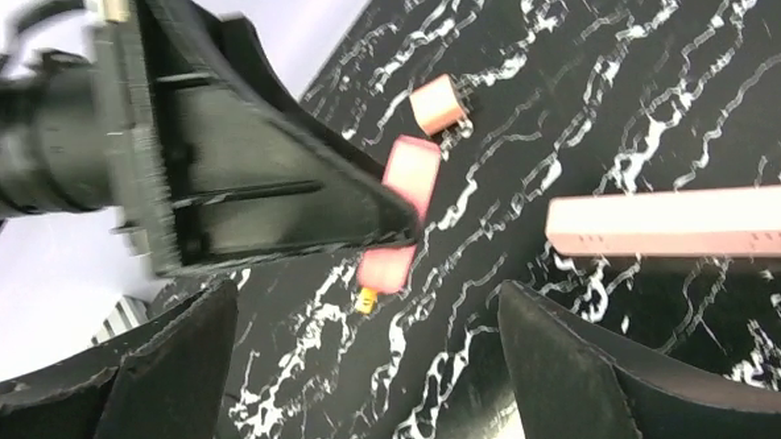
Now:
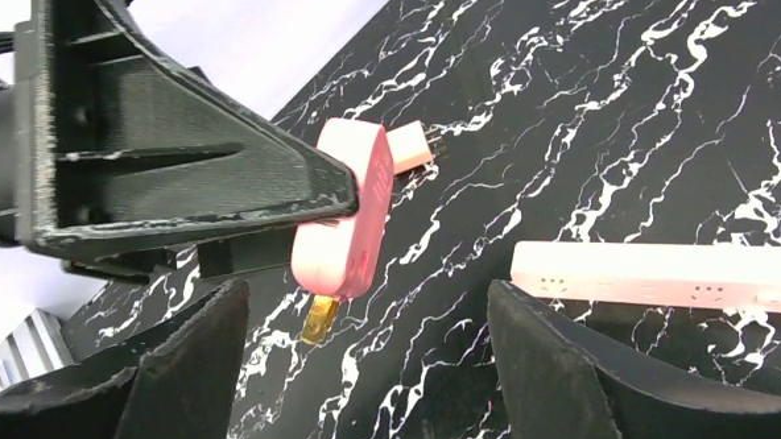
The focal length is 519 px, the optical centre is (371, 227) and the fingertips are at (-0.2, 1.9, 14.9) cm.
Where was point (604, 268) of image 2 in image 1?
[649, 222]
